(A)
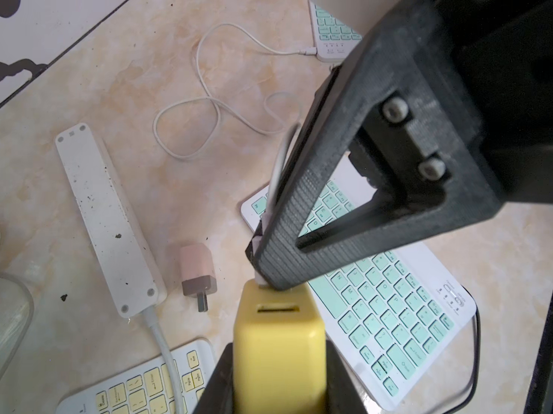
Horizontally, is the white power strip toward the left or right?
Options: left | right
left
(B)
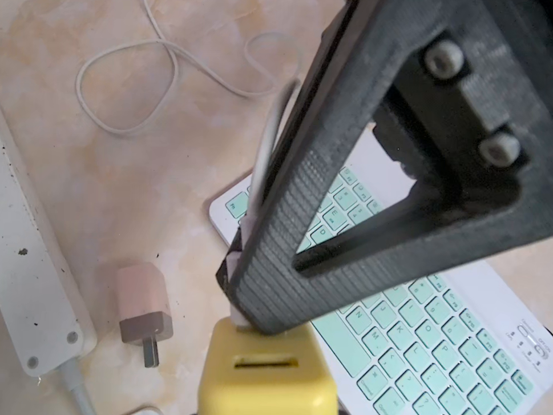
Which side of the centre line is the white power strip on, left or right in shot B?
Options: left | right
left
